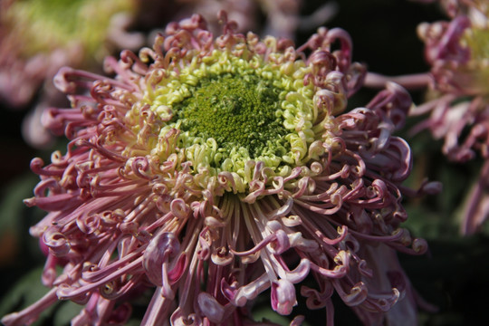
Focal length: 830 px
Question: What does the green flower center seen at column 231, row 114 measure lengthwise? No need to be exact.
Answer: Around 5 centimeters.

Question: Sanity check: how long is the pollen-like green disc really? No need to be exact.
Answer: Around 3 centimeters.

